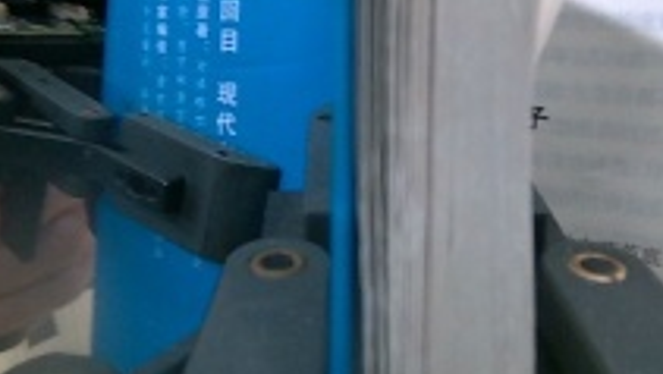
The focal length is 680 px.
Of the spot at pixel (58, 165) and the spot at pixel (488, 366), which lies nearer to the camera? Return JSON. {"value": "spot at pixel (488, 366)"}
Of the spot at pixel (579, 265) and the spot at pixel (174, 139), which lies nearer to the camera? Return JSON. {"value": "spot at pixel (579, 265)"}
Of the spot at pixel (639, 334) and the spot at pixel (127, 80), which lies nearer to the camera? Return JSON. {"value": "spot at pixel (639, 334)"}
